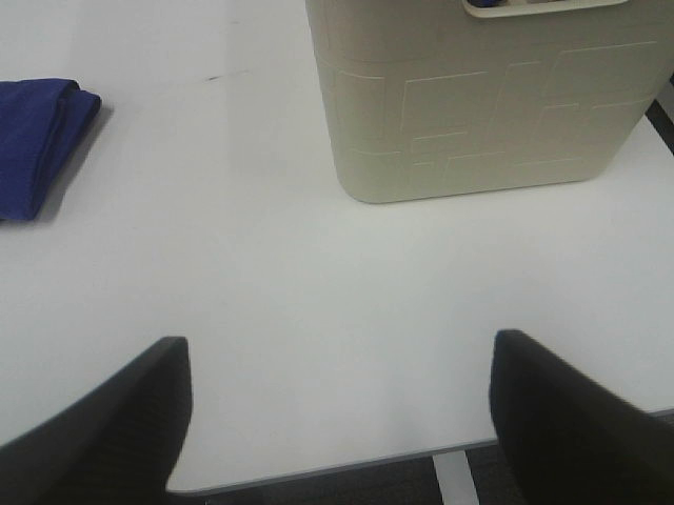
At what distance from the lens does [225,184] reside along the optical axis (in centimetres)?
39.6

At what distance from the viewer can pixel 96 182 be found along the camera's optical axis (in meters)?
0.40

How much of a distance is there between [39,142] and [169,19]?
0.21 m

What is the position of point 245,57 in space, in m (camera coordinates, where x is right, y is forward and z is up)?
(-0.084, 0.485, 0.163)

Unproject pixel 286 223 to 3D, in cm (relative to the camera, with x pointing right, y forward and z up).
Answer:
(-3.6, 37.3, 0.8)

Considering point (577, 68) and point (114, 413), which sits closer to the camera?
point (114, 413)

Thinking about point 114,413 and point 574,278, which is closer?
point 114,413

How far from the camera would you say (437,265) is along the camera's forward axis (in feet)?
1.13

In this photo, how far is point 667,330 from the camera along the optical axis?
0.31m

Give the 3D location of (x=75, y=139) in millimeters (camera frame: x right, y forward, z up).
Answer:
(-203, 412, 74)

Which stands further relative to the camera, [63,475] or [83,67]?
[83,67]

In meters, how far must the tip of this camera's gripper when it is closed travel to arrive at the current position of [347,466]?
0.18

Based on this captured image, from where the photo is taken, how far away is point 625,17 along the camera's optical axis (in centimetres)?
25.2

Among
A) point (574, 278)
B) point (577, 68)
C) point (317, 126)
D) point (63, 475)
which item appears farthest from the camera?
point (317, 126)

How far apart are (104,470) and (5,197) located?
347mm

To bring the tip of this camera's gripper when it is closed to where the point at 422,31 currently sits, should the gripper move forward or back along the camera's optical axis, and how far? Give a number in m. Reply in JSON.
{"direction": "forward", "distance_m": 0.124}

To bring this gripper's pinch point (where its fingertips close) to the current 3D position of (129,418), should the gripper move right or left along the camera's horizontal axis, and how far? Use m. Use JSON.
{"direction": "left", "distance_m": 0.035}

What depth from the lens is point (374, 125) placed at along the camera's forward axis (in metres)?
0.30

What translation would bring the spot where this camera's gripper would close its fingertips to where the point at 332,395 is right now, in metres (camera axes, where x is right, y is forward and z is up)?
(-0.003, 0.178, -0.060)

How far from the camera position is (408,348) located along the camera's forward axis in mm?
312

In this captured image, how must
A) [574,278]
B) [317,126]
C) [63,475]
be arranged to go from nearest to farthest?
[63,475], [574,278], [317,126]

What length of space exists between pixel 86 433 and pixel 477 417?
248 millimetres

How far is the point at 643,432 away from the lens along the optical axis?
0.250 ft

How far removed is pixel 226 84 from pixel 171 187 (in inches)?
4.76

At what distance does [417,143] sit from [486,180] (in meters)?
0.07

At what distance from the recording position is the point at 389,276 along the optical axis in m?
0.34

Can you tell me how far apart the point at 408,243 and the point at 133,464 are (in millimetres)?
281
